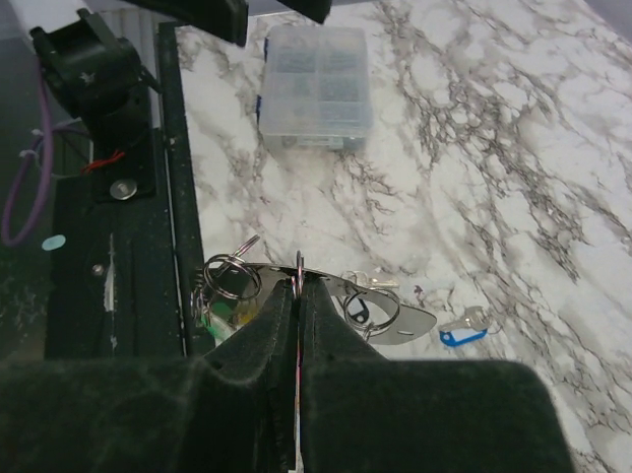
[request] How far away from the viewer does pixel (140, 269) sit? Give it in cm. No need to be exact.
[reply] 42 centimeters
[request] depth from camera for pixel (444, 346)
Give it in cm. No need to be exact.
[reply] 38 centimeters
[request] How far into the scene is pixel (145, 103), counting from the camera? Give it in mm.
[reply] 523 millimeters
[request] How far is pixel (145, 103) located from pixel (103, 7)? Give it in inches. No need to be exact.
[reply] 10 inches
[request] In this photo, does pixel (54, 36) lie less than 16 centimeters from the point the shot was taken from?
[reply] No
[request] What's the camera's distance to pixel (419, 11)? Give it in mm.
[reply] 664 millimeters
